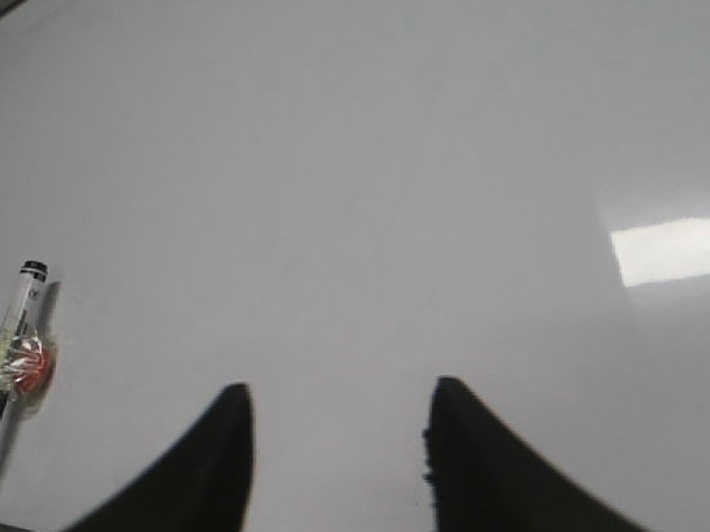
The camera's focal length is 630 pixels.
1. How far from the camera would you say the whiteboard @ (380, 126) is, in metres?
0.312 metres
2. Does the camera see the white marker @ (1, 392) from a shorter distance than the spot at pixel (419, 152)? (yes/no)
no
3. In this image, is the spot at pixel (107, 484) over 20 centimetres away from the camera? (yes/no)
yes
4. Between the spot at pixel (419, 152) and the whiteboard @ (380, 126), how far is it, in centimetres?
2.9 centimetres
